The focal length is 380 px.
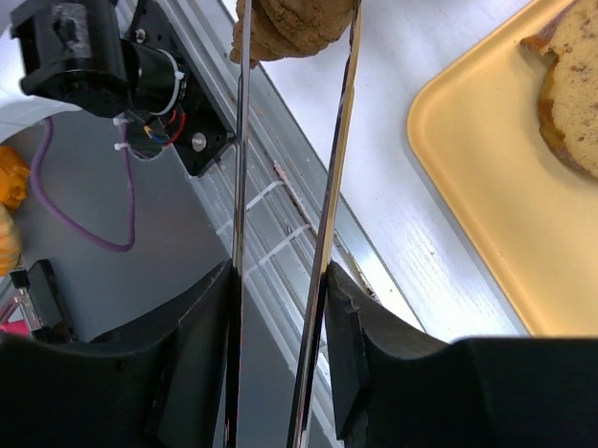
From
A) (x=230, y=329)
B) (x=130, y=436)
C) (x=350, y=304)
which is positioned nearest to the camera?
(x=130, y=436)

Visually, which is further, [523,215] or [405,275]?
[405,275]

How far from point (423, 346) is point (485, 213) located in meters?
0.217

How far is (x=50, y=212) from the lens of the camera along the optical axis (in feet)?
1.882

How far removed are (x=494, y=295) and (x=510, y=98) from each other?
133mm

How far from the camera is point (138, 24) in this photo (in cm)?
42.3

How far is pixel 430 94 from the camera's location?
264mm

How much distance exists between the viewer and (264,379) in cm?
38.0

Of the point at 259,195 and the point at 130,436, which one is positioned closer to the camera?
the point at 130,436

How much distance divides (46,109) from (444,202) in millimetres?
358

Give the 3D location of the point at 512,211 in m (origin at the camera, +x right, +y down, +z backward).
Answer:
(0.141, -0.009, -0.248)

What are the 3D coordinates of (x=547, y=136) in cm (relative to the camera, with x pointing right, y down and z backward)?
(15.2, -5.3, -22.8)

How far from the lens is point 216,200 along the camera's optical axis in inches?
15.48

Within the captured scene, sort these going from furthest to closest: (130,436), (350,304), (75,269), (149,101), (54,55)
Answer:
1. (75,269)
2. (149,101)
3. (54,55)
4. (350,304)
5. (130,436)

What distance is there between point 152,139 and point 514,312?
0.388 meters

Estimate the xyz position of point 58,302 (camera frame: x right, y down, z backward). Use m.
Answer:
(-0.371, 0.122, -0.571)

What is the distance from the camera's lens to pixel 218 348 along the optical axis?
107mm

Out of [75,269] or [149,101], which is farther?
[75,269]

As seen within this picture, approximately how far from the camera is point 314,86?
320mm

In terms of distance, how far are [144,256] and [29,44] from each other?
0.817 ft

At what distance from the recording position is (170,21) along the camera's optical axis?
1.338 feet

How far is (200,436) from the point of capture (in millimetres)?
89

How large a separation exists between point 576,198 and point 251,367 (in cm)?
31.6
